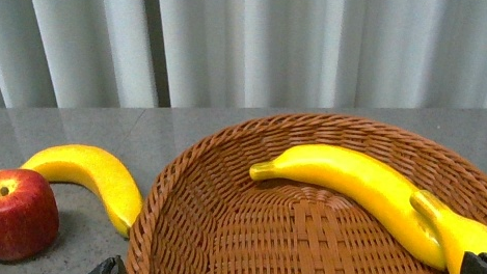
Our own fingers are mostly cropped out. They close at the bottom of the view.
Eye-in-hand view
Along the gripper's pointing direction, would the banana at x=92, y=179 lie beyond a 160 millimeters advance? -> yes
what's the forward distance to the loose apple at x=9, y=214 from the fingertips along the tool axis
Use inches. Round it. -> Approx. 7 inches.
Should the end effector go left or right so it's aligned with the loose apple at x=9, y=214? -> Easy: left.
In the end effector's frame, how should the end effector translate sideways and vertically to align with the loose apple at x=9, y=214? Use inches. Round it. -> You'd move 7 inches to the left and 4 inches down.
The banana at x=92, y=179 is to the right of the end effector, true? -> no
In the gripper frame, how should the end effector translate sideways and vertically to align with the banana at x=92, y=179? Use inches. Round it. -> The sideways and vertical offset from the gripper's axis to the banana at x=92, y=179 is 6 inches to the left and 5 inches down.
